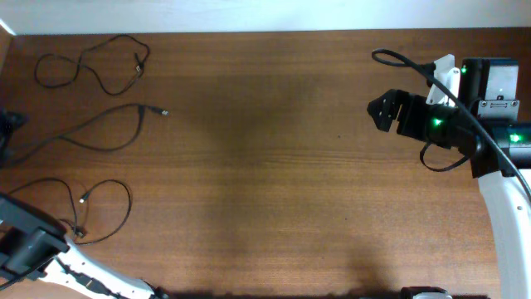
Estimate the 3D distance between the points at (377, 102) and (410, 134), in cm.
8.3
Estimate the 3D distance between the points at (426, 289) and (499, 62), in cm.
43.4
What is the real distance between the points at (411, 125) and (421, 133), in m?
0.020
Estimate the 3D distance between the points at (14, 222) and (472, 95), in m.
0.632
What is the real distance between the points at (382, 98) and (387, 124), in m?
0.048
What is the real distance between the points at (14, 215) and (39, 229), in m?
0.041
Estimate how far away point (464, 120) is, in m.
0.514
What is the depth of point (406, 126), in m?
0.582
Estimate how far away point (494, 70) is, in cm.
46.3
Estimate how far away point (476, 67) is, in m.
0.485
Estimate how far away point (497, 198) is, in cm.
43.0
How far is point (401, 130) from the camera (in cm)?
58.2
